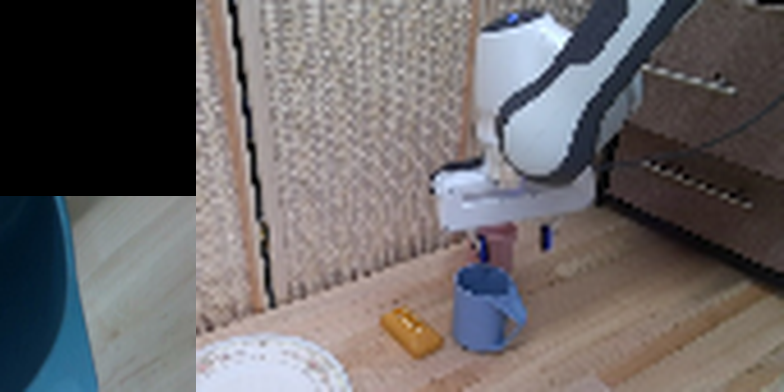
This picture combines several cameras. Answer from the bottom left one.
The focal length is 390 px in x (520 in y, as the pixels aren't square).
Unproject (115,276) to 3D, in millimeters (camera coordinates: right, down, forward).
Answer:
(10, -7, 219)

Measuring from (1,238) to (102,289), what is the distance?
59mm

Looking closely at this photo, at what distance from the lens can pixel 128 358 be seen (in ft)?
0.78

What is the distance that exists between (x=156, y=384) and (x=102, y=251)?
0.256 ft

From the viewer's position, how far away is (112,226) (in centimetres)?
20.9

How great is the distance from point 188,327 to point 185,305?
12 mm

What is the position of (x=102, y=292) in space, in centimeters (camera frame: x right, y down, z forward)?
(0.3, -0.1, 22.1)

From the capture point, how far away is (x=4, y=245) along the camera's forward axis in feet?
0.64

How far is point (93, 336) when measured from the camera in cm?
23.0

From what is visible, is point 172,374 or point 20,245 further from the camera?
point 172,374

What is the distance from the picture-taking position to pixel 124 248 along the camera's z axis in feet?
0.70

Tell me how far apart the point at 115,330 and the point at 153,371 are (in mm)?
35

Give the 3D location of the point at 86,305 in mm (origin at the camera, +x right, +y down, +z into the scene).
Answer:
(-6, 5, 223)

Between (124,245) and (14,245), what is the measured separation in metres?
0.06

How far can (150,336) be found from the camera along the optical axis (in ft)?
0.77

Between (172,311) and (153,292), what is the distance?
0.052 ft

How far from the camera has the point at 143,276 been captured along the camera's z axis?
221mm

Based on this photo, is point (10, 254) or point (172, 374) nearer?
point (10, 254)

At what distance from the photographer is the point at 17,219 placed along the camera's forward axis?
198mm

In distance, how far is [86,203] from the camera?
0.20m
